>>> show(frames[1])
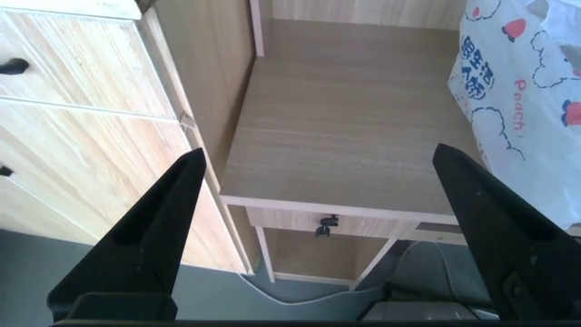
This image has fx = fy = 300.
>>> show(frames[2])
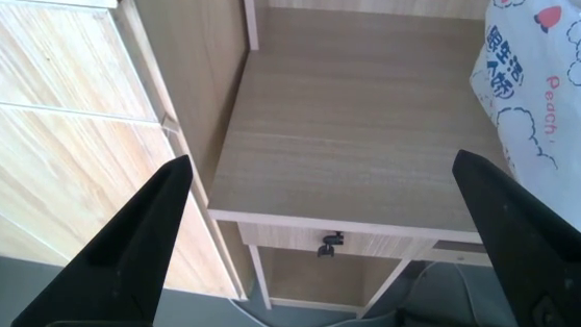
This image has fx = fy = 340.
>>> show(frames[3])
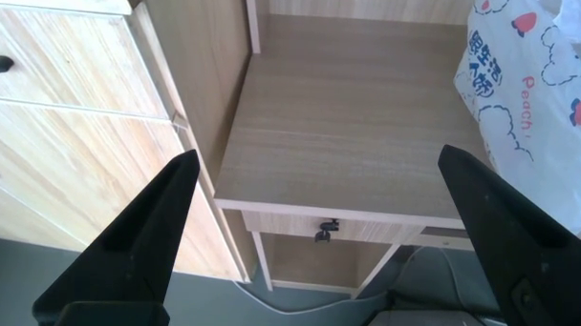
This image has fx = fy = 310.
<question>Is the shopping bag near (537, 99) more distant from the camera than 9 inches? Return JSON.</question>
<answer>{"estimate": true}</answer>
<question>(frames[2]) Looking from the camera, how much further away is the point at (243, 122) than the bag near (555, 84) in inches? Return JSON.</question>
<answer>{"estimate_in": 5.6}</answer>
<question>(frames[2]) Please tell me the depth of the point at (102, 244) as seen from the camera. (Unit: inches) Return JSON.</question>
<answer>{"estimate_in": 3.4}</answer>
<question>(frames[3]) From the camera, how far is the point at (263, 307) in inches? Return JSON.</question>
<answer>{"estimate_in": 39.8}</answer>
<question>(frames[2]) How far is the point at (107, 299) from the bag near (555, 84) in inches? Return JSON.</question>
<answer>{"estimate_in": 18.2}</answer>
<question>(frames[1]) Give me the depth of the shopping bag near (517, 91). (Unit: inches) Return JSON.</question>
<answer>{"estimate_in": 14.9}</answer>
